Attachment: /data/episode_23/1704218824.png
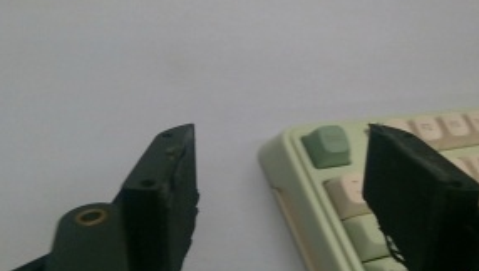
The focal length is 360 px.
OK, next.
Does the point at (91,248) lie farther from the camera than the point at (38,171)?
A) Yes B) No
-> B)
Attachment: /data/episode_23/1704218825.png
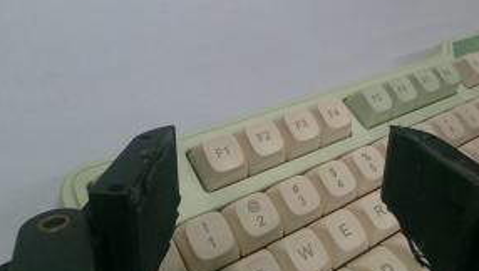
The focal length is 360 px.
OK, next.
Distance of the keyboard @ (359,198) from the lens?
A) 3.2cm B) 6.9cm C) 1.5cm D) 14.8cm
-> D)
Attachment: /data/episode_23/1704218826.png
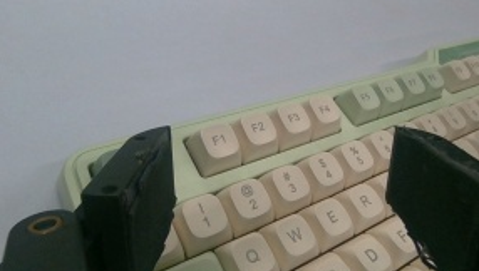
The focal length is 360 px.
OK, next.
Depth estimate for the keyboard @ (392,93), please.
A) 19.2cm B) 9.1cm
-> A)
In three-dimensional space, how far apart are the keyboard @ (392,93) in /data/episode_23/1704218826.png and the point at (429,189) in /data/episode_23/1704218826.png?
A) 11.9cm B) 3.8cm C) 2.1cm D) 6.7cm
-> A)
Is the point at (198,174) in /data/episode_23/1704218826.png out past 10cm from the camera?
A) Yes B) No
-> A)
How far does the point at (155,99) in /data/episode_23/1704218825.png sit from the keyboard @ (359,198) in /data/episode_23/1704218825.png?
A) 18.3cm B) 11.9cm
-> B)
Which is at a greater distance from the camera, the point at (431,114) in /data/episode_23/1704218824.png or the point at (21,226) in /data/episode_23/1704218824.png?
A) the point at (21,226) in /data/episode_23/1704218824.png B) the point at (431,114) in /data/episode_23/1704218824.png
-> B)
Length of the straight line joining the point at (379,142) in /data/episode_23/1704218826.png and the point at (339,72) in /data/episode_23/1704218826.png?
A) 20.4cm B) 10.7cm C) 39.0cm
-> B)
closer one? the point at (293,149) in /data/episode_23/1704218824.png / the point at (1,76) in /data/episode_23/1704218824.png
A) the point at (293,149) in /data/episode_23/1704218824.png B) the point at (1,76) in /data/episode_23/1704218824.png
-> A)
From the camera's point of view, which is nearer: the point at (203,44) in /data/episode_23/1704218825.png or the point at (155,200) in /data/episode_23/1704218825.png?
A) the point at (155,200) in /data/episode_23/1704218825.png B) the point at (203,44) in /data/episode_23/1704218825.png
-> A)
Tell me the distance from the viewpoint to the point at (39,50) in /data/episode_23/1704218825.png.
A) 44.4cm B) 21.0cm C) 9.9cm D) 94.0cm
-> B)
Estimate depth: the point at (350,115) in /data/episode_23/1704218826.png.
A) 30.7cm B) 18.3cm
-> B)
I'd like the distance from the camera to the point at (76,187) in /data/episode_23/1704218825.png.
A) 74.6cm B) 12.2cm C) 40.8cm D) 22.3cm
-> B)
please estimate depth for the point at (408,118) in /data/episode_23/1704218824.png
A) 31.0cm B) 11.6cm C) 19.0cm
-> C)
